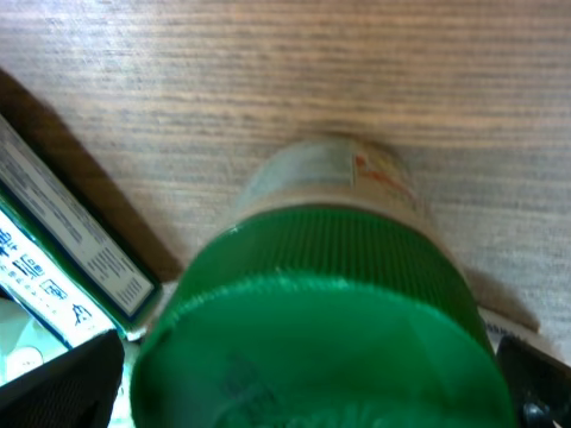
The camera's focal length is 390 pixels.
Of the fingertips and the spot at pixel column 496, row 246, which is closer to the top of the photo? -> the spot at pixel column 496, row 246
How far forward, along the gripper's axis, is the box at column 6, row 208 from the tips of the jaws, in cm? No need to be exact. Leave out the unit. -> 4
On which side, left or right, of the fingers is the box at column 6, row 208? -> left
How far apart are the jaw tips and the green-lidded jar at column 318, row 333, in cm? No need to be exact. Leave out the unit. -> 4
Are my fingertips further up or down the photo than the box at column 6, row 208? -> down
